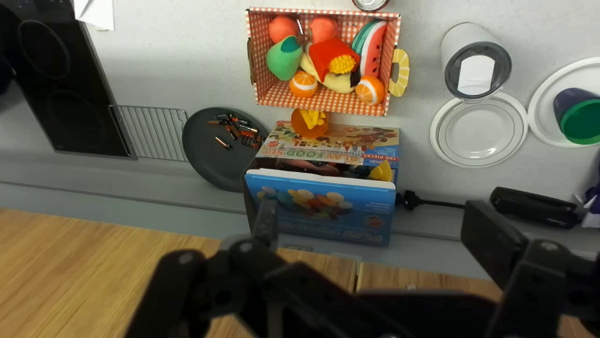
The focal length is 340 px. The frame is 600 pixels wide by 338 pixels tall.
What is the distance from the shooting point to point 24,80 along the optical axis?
862 millimetres

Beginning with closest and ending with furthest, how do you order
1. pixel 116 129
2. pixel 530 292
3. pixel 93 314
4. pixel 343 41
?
pixel 530 292 < pixel 93 314 < pixel 343 41 < pixel 116 129

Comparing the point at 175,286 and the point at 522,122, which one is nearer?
the point at 175,286

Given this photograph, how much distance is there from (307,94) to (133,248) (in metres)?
0.416

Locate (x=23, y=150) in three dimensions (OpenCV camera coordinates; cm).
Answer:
(-82.9, -5.7, 102.6)

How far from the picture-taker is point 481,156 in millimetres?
699

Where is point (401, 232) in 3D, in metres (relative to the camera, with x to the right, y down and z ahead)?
(0.216, 0.137, 0.746)

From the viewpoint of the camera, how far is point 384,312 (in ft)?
0.278

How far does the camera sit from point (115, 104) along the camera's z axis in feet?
2.750

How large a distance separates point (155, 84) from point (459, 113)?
2.129 ft

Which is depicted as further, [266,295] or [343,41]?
[343,41]

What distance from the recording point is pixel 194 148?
2.726ft

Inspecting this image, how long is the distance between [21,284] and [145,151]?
0.657 m

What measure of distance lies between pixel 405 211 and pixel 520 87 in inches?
13.31

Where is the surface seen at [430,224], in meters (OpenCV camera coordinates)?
(0.284, 0.121, 0.760)

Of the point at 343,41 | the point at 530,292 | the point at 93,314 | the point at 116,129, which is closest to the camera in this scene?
the point at 530,292

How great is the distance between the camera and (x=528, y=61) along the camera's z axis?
22.96 inches

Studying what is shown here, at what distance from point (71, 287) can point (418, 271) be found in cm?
28.0

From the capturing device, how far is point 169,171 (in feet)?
3.091

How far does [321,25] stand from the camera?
23.43 inches

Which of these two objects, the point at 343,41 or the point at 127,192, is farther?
the point at 127,192

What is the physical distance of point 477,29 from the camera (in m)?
0.535

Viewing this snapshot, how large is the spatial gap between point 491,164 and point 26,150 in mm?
1244
